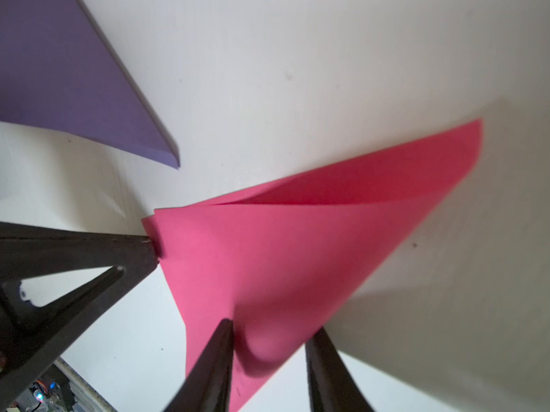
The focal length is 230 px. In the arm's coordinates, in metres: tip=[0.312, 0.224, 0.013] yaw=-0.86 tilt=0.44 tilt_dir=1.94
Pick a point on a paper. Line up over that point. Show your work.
Paper: pixel (24, 66)
Spot straight below the gripper: (267, 334)
Gap right in the picture ~ -0.107 m
Gap up in the picture ~ 0.098 m
Picture right, in the arm's axes = (cos(yaw), sin(yaw)) = (cos(-0.86), sin(-0.86)) = (0.652, -0.758)
Picture up, in the arm's axes = (-sin(yaw), cos(yaw)) = (0.758, 0.652)
Move = gap right * picture right + gap up * picture up = -0.107 * (0.652, -0.758) + 0.098 * (0.758, 0.652) = (0.005, 0.145) m
Target = tip + move = (0.312, 0.224) + (0.005, 0.145) = (0.317, 0.369) m
Distance to move = sqrt(0.005**2 + 0.145**2) = 0.145 m
Lined up before the move (within 0.02 m)? 0.145 >= 0.02, so no
